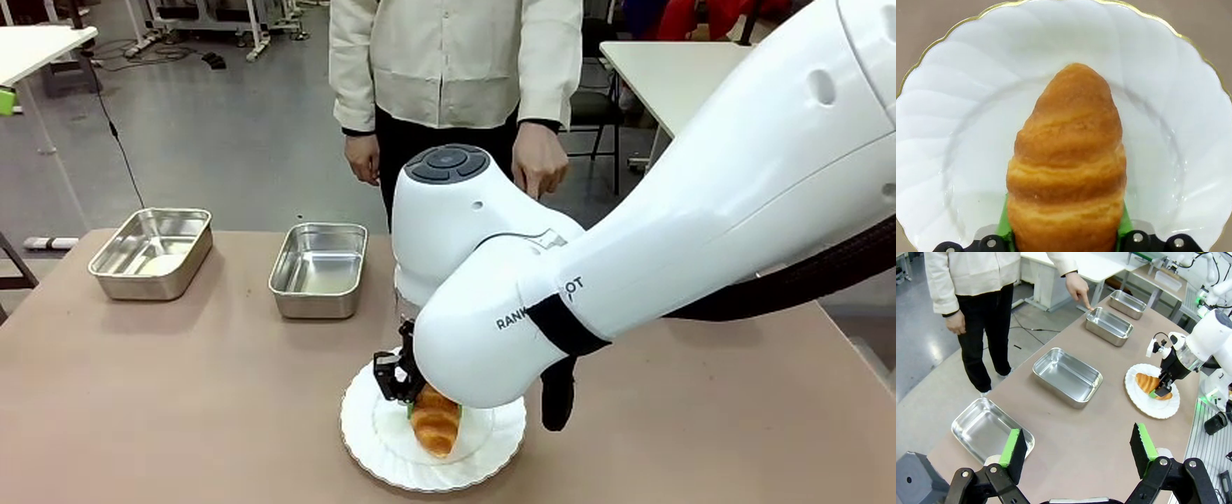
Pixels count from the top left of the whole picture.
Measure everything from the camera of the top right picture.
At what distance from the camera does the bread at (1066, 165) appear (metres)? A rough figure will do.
~0.11 metres
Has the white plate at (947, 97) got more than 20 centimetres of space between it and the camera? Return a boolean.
false
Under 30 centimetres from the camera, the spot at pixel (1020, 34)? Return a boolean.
true
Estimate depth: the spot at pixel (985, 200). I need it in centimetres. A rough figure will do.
~15 centimetres
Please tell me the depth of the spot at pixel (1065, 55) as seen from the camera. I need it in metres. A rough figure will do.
~0.12 metres
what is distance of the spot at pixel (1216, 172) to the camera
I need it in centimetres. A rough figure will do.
~14 centimetres
